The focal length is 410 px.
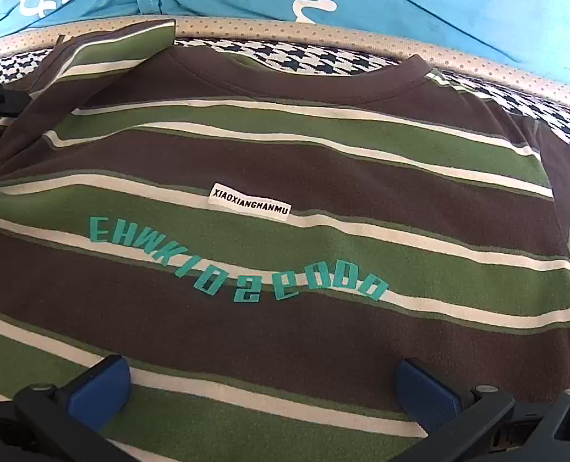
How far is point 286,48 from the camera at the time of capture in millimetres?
307

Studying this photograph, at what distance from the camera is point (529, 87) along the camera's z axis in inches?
11.64

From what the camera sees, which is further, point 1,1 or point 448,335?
point 1,1

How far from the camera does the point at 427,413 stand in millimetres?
108

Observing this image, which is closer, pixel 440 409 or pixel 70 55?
pixel 440 409

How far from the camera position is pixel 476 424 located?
0.224 ft

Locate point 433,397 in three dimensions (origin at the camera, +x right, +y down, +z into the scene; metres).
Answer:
(0.043, 0.047, 0.105)

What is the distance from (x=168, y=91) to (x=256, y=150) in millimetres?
78

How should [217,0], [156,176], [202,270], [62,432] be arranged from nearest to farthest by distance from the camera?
[62,432] → [202,270] → [156,176] → [217,0]

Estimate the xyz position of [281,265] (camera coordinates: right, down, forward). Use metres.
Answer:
(-0.001, 0.014, 0.173)

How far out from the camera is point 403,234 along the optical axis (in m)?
0.184

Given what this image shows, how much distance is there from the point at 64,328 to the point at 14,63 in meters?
0.319

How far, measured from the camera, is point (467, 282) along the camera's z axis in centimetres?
17.0

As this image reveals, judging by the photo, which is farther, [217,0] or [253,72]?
[217,0]

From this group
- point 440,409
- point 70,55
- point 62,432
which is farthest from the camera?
point 70,55

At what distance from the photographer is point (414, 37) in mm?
322

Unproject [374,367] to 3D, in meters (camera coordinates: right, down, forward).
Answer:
(0.034, 0.051, 0.146)

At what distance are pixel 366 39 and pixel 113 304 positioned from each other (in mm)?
283

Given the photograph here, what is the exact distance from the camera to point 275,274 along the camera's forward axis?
17.0 centimetres

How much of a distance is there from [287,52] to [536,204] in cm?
21.0

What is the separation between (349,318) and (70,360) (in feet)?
0.372

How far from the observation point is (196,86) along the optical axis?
0.782ft

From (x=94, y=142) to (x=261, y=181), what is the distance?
0.313ft
